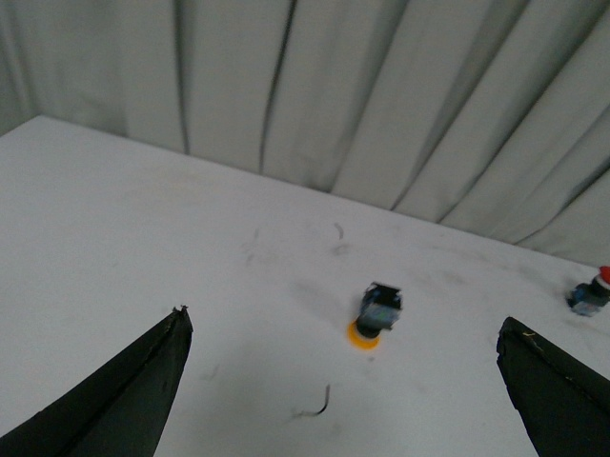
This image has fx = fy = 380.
**What's the camera depth reading for the point at x=418, y=233?**
about 0.617 m

**Does the spot @ x=376, y=316 lie beyond 1 m of the camera?**
no

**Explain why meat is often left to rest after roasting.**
Resting lets the juices settle back through the meat, so less runs out when it is carved.

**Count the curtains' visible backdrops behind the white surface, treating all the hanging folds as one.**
There is one pale, pleated backdrop behind the white surface.

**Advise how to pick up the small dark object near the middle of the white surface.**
Centre the open fingers on either side of its dark body, close them gently, and lift it straight up.

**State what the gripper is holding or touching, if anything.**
The gripper isn't holding anything, as its two black fingers are open with nothing between their tips.

